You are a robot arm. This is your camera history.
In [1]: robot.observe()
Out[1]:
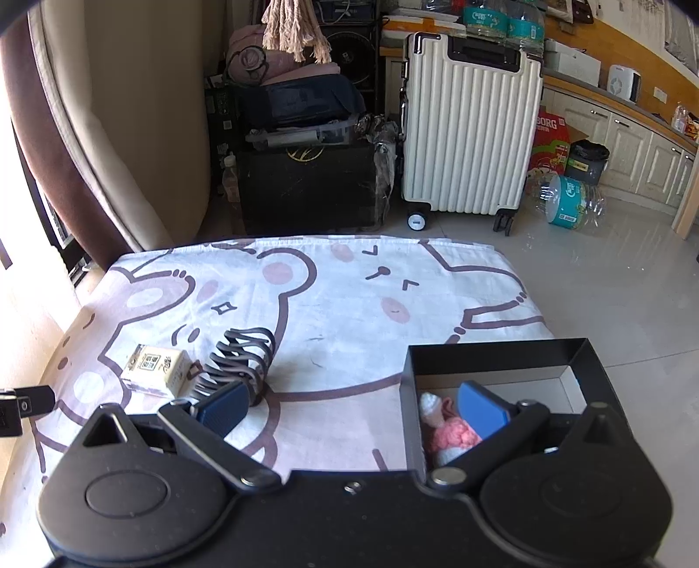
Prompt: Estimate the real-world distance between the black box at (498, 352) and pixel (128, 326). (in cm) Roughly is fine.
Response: Somewhere around 47 cm.

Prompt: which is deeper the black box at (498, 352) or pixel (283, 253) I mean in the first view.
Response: Looks like pixel (283, 253).

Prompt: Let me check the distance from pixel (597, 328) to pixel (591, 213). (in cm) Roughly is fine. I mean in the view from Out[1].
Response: I get 48 cm.

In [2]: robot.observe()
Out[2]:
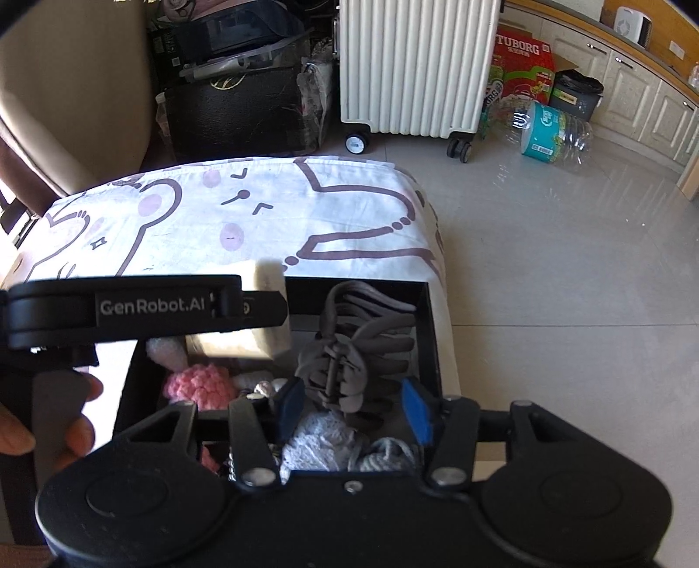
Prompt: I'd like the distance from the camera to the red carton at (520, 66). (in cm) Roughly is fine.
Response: Approximately 72 cm.

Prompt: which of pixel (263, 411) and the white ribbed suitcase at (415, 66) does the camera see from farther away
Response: The white ribbed suitcase at (415, 66) sits farther back.

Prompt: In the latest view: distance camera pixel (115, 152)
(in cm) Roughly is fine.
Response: It's 56 cm away.

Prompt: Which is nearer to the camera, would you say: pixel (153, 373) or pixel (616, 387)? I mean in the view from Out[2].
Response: Pretty sure it's pixel (153, 373).

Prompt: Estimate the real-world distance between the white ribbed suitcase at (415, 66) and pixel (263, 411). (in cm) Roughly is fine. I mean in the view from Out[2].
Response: Around 75 cm, point to point.

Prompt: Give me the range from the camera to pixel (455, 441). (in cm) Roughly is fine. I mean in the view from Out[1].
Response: Around 22 cm.

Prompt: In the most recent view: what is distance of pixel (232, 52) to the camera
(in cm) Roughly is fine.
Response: It's about 57 cm away.

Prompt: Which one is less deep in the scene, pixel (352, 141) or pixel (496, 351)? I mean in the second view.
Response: Pixel (496, 351) is in front.

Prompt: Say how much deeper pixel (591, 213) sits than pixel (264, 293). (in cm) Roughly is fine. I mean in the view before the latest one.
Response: The gap is 42 cm.

